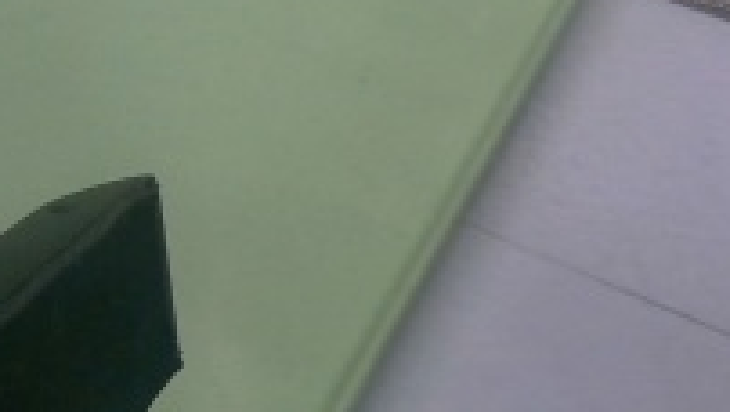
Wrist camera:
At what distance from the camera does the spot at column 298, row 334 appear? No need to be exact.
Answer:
19 cm or so.
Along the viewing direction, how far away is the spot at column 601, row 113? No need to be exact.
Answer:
The camera is 20 cm from the spot at column 601, row 113.
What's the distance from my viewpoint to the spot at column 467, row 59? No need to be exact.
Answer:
Looks like 21 cm.
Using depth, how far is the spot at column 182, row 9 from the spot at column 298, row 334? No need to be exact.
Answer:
I'd say 11 cm.
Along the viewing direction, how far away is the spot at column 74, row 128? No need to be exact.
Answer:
Close to 23 cm.
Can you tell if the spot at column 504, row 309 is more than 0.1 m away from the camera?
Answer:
Yes
